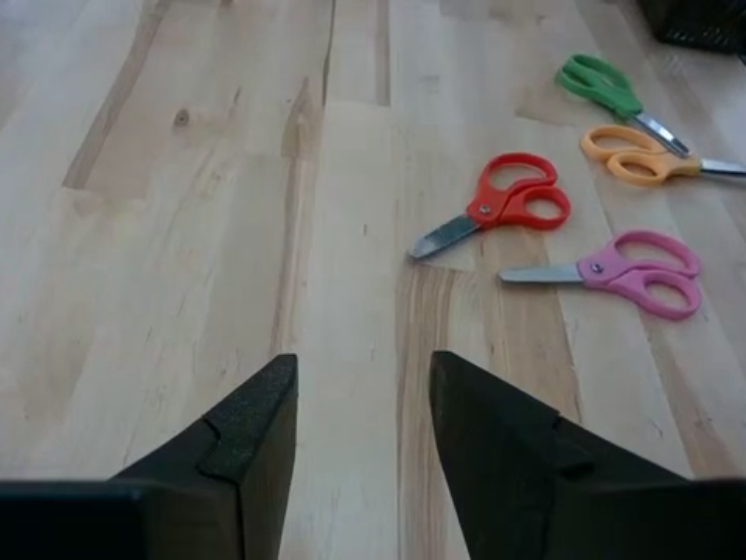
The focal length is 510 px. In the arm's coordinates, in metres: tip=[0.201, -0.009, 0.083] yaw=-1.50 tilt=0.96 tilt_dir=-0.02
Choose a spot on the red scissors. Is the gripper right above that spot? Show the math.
Red scissors: at (496, 209)
Spot straight below the gripper: (313, 482)
Error right in the picture ~ 0.100 m
Error up in the picture ~ 0.145 m
Picture right, in the arm's axes = (cos(yaw), sin(yaw)) = (cos(-1.50), sin(-1.50)) = (0.071, -0.997)
Picture up, in the arm's axes = (-sin(yaw), cos(yaw)) = (0.997, 0.071)
Move = error right * picture right + error up * picture up = 0.100 * (0.071, -0.997) + 0.145 * (0.997, 0.071) = (0.152, -0.089) m
Target = tip + move = (0.201, -0.009) + (0.152, -0.089) = (0.353, -0.098) m
Length of the move = sqrt(0.152**2 + (-0.089)**2) = 0.176 m
Lined up (within 0.02 m)? 0.176 >= 0.02, so no
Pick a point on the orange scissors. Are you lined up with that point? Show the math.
Orange scissors: at (642, 154)
Spot straight below the gripper: (313, 482)
Error right in the picture ~ 0.213 m
Error up in the picture ~ 0.207 m
Picture right, in the arm's axes = (cos(yaw), sin(yaw)) = (cos(-1.50), sin(-1.50)) = (0.071, -0.997)
Picture up, in the arm's axes = (-sin(yaw), cos(yaw)) = (0.997, 0.071)
Move = error right * picture right + error up * picture up = 0.213 * (0.071, -0.997) + 0.207 * (0.997, 0.071) = (0.222, -0.198) m
Target = tip + move = (0.201, -0.009) + (0.222, -0.198) = (0.423, -0.207) m
Length of the move = sqrt(0.222**2 + (-0.198)**2) = 0.297 m
Lined up (within 0.02 m)? 0.297 >= 0.02, so no
